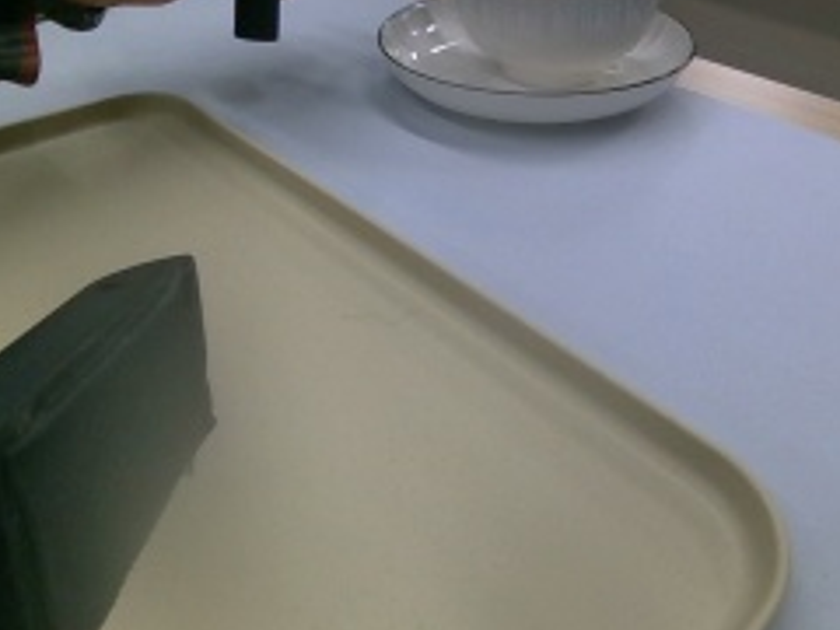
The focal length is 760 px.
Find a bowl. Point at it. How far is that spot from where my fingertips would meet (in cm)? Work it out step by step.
Where the fingertips would meet: pixel (541, 281), depth ~ 11.2 cm
Bowl: pixel (558, 36), depth ~ 38.3 cm
Ahead = object depth - fingertip depth = 38.3 - 11.2 = 27.1 cm
Right of the fingertips ~ 3.0 cm
Down from the fingertips ~ -10.7 cm
Total distance = sqrt(ahead**2 + right**2 + down**2) = sqrt(27.1**2 + 3.0**2 + (-10.7)**2) = 29.3 cm
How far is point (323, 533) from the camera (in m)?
0.20
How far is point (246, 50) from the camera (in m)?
0.50
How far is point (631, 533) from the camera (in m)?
0.20
